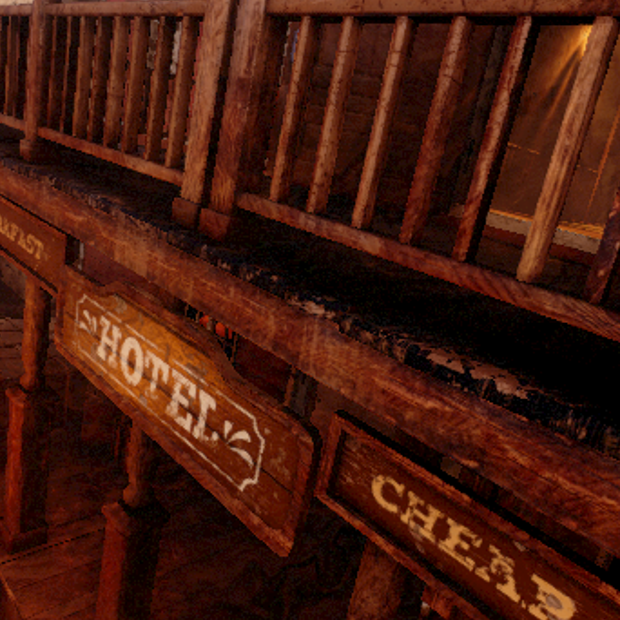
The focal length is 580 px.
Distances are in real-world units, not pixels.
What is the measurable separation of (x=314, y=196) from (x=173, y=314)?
0.82 meters

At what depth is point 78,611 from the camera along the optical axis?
16.9 ft

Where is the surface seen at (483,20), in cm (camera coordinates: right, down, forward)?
(48, -80, 161)

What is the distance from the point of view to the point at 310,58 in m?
2.09

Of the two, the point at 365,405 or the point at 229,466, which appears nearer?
the point at 365,405

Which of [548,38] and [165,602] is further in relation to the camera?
[548,38]

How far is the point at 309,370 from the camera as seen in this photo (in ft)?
6.16

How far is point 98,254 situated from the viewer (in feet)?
33.1

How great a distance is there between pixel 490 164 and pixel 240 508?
1.50 metres

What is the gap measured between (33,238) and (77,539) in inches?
148

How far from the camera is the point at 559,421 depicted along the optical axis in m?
1.29

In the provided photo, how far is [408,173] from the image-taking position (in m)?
5.04

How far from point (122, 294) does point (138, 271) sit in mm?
220

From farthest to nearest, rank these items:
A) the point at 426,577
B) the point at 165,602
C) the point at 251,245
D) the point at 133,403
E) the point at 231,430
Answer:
the point at 165,602 → the point at 133,403 → the point at 251,245 → the point at 231,430 → the point at 426,577

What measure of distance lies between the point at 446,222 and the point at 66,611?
15.9 ft

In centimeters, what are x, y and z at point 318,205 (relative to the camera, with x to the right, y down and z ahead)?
(3, -37, 207)

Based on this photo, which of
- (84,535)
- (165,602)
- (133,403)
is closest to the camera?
(133,403)

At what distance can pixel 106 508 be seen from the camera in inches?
160

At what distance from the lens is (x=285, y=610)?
18.5 ft

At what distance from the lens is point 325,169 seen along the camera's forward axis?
80.2 inches

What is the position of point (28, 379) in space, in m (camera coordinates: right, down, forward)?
(-2.57, 0.64, 5.29)

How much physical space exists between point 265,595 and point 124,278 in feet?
18.6

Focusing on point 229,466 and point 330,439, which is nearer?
point 330,439
